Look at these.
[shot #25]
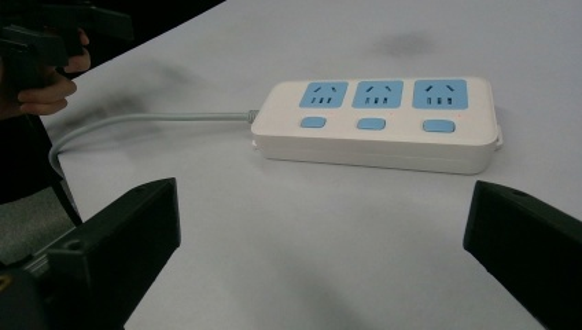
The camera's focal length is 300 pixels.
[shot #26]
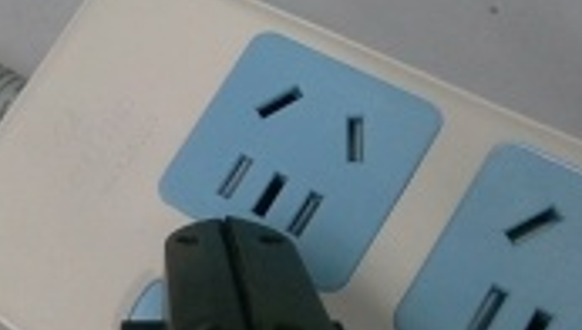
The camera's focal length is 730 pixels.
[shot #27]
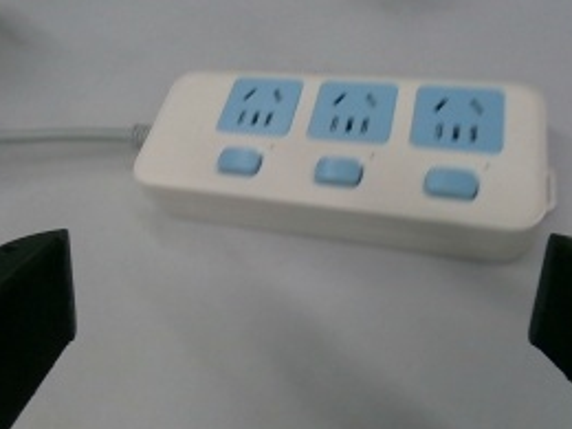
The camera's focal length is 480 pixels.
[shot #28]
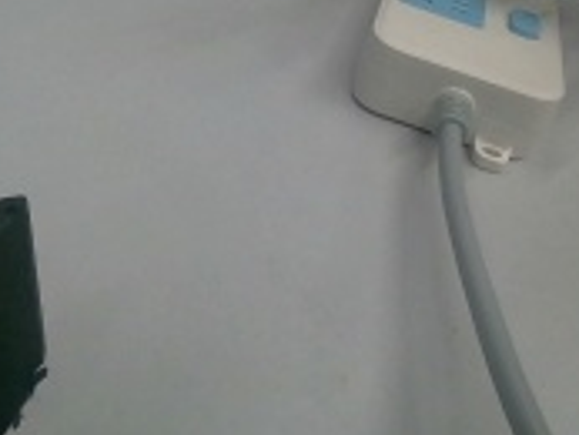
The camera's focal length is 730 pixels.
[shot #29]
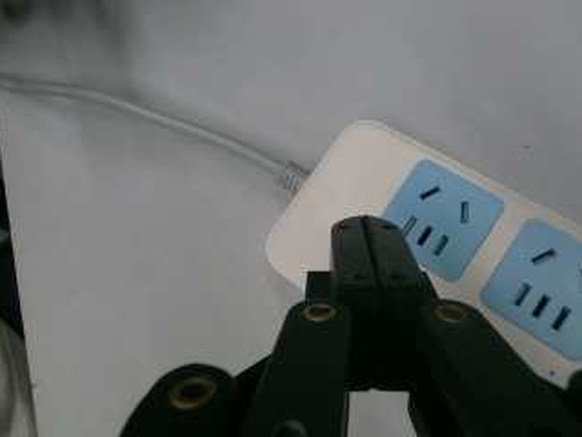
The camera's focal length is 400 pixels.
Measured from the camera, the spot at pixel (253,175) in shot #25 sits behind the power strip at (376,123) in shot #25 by 0.04 m.
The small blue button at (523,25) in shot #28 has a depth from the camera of 0.28 m.
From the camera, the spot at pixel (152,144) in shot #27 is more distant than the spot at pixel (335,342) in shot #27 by 0.03 m.
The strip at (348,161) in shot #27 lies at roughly 0.19 m from the camera.
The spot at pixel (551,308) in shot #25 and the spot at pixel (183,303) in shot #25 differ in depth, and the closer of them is the spot at pixel (551,308) in shot #25.
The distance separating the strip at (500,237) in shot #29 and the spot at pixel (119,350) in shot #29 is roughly 0.18 m.
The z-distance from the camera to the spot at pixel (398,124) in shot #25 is 0.20 m.
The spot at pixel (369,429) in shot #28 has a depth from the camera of 0.17 m.
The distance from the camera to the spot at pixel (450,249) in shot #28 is 0.22 m.
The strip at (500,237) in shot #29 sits 0.13 m from the camera.
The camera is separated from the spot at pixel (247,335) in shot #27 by 0.19 m.
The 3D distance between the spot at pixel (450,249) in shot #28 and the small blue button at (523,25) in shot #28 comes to 0.11 m.
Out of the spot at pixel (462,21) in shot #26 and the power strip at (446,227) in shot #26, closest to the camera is the power strip at (446,227) in shot #26.
